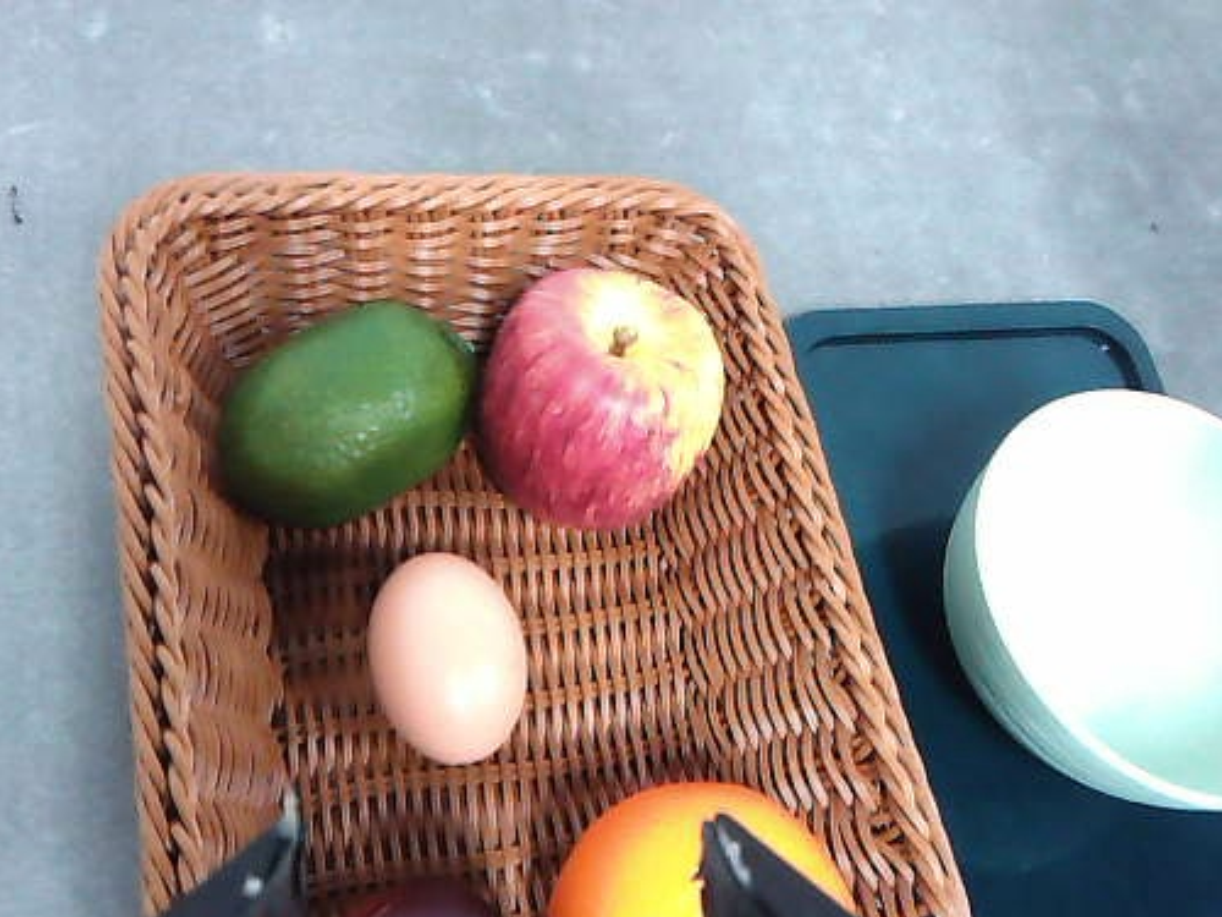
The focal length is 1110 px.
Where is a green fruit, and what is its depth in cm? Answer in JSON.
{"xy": [350, 414], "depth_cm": 30.0}
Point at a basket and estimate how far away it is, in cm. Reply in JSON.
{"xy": [705, 646], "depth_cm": 34.8}
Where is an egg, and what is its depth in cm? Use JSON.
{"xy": [448, 649], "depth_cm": 29.7}
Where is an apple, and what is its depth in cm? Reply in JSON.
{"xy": [600, 404], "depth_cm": 30.1}
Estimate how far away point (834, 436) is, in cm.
41.0
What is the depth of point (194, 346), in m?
0.326
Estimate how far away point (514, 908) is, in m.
0.317
